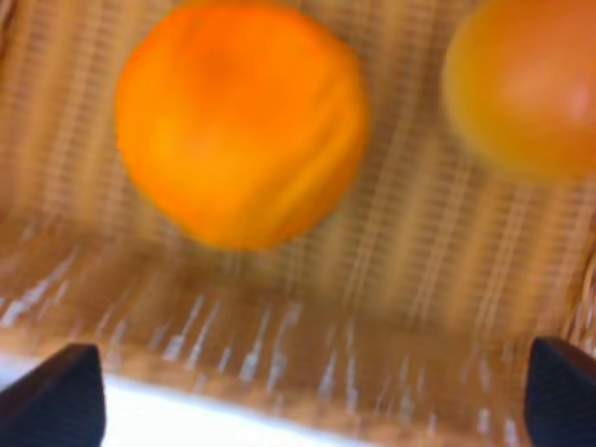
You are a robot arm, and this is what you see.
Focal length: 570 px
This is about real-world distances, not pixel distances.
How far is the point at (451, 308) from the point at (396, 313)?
2.2 centimeters
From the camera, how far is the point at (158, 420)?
25.7 centimeters
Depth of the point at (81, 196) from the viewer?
23.4 centimeters
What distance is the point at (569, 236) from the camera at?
22.6 centimeters
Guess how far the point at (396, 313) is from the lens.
23.3 centimeters
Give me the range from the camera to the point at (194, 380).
18.2 centimeters
